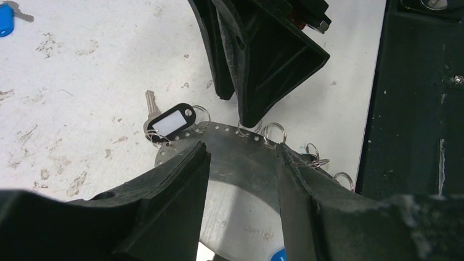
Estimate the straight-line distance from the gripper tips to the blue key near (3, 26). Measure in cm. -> 34 centimetres.
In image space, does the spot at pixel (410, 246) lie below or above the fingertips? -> Below.
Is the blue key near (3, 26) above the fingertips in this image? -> Yes.
